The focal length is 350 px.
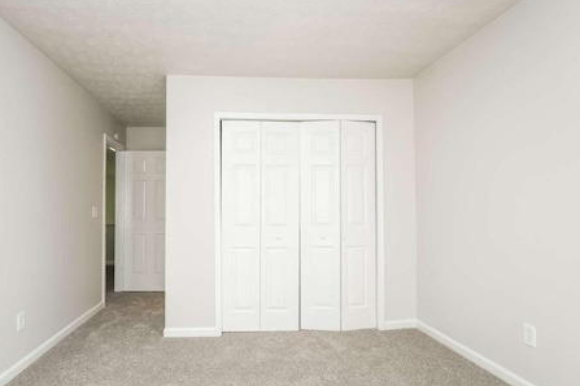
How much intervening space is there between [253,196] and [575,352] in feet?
7.81

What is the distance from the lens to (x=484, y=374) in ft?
8.23

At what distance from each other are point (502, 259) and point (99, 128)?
4040mm

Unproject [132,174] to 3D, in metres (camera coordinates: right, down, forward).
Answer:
(-2.22, -0.26, 4.66)

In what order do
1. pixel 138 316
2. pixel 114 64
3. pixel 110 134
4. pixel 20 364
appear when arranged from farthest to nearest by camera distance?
pixel 110 134
pixel 138 316
pixel 114 64
pixel 20 364

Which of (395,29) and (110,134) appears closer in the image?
(395,29)

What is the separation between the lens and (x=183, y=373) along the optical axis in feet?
7.51

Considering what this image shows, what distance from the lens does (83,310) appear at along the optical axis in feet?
10.7

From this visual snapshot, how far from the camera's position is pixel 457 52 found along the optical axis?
2994mm

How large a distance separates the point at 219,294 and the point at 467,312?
201 cm

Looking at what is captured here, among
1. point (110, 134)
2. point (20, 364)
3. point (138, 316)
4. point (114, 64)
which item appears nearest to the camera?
point (20, 364)

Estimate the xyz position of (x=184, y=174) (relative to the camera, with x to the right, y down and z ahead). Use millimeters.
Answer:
(-984, -171, 3129)

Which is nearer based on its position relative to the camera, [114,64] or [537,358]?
[537,358]

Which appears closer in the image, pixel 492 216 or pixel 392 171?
pixel 492 216

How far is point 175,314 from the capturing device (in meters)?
3.02

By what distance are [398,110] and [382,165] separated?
562 millimetres

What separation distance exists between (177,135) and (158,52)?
73 centimetres

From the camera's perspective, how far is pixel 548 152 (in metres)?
2.23

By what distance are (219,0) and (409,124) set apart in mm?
2198

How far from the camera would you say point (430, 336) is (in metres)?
3.23

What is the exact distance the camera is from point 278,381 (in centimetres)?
226

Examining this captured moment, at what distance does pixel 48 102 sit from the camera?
8.83 feet

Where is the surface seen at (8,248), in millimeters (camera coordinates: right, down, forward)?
(-1897, 369, 2105)
